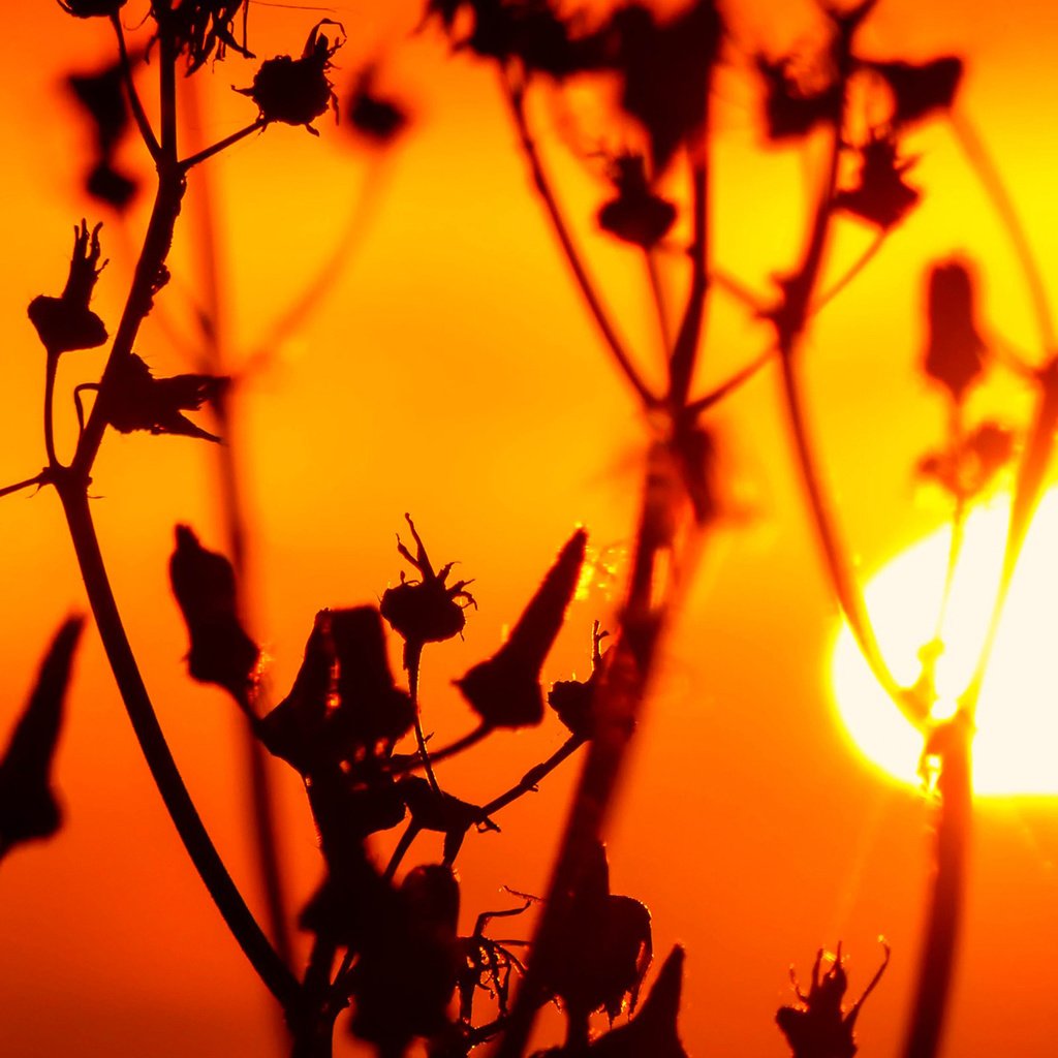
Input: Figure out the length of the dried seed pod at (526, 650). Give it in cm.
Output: 1.9 centimetres
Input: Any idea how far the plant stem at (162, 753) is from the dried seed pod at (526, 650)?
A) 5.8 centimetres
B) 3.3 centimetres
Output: B)
